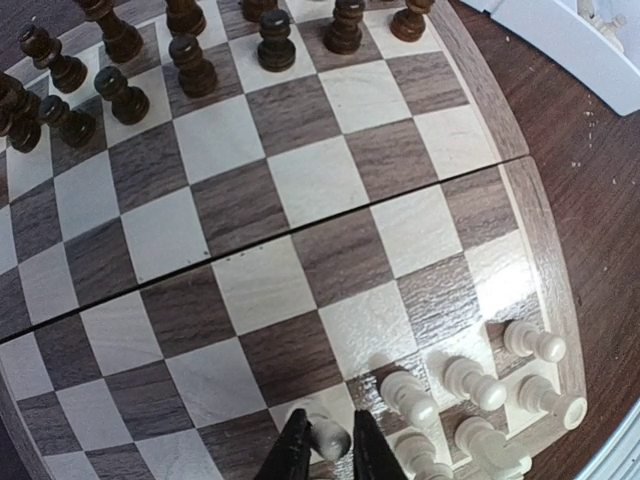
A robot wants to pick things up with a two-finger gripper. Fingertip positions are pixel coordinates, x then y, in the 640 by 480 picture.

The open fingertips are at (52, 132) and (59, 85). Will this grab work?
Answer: No

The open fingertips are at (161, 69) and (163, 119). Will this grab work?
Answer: No

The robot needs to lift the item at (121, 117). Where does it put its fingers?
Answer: [[126, 128], [130, 77]]

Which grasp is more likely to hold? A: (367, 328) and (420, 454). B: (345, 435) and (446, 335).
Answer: B

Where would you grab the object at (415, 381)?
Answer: [[360, 450], [440, 331]]

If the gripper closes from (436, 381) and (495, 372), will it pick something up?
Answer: Yes

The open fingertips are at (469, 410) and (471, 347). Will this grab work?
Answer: Yes

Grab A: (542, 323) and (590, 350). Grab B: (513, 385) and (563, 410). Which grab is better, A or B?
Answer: B

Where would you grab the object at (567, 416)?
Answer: [[521, 433], [558, 360]]

